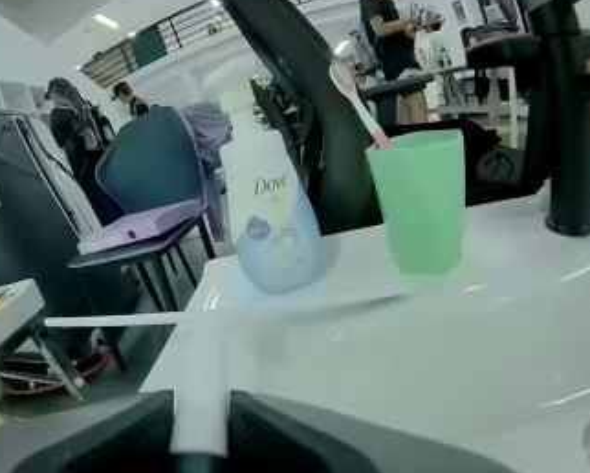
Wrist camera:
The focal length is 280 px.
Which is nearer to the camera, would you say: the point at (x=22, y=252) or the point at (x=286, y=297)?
The point at (x=286, y=297) is nearer.
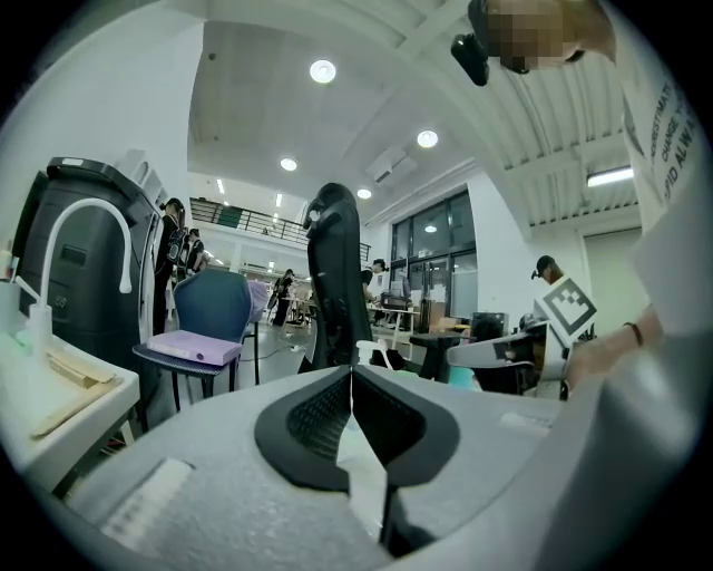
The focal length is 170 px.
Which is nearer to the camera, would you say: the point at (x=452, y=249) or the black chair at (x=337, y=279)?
The black chair at (x=337, y=279) is nearer.
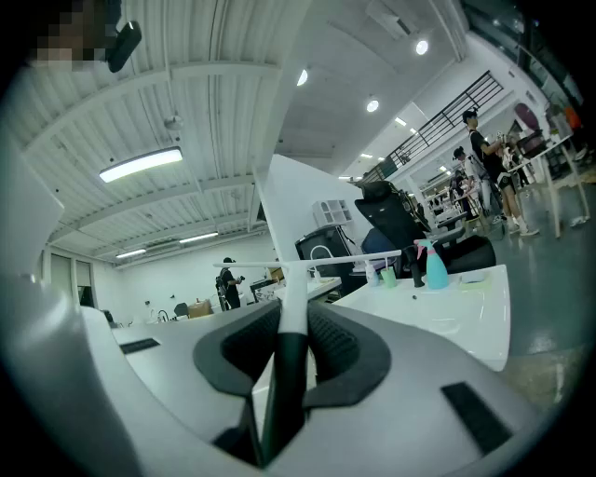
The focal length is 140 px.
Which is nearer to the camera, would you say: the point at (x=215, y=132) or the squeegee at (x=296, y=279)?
The squeegee at (x=296, y=279) is nearer.
